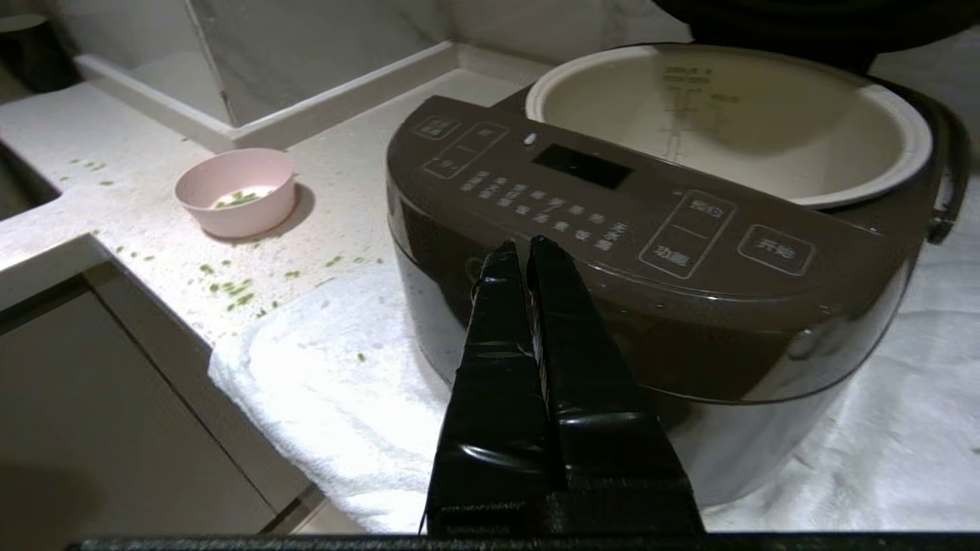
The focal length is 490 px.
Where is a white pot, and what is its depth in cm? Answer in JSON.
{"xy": [735, 115], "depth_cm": 40.5}
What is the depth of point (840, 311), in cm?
15.9
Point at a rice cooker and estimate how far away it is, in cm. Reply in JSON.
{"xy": [612, 305], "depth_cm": 16.8}
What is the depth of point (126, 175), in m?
0.60
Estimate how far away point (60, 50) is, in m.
0.78
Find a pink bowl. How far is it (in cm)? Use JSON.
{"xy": [236, 190], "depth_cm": 56.0}
